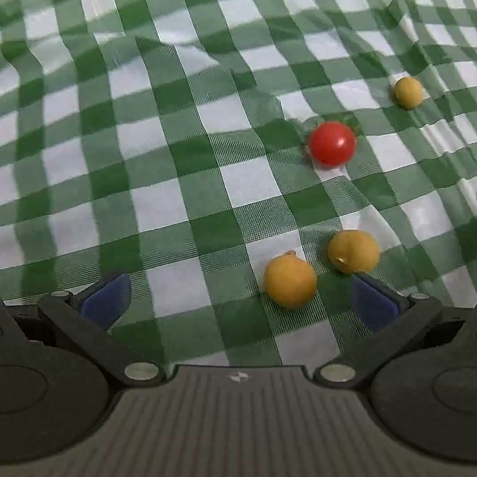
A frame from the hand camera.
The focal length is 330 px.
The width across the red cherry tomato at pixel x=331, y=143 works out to 3.1cm.
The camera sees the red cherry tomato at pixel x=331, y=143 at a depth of 20.8cm.
